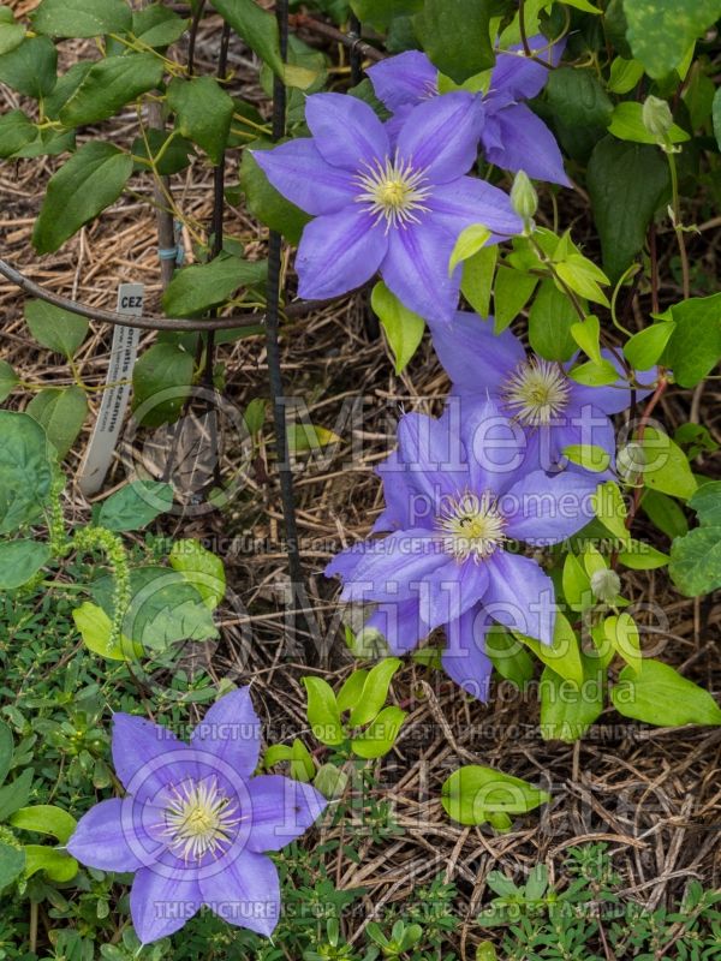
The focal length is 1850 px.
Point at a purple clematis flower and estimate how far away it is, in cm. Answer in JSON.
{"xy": [463, 538], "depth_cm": 94.4}
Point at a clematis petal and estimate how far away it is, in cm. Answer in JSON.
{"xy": [394, 566], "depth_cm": 94.1}
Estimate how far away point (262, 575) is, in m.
1.116
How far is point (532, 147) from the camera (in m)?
0.974
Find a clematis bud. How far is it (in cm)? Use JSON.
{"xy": [524, 198], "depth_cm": 83.0}
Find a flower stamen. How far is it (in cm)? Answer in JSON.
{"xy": [200, 821], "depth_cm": 93.1}
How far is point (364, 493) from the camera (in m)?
1.144
